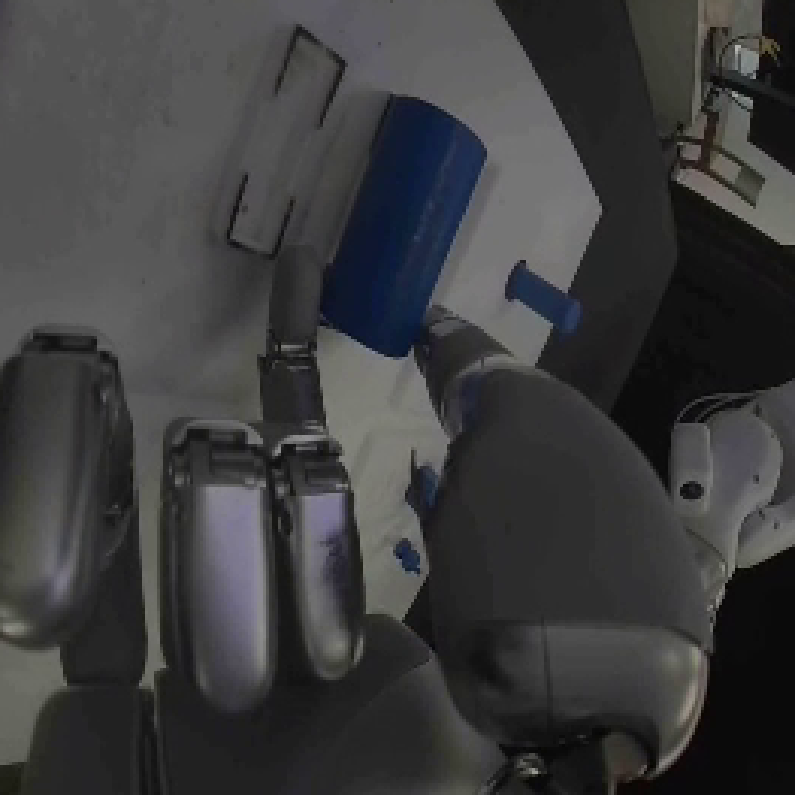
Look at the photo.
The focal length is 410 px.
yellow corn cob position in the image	no yellow corn cob in view
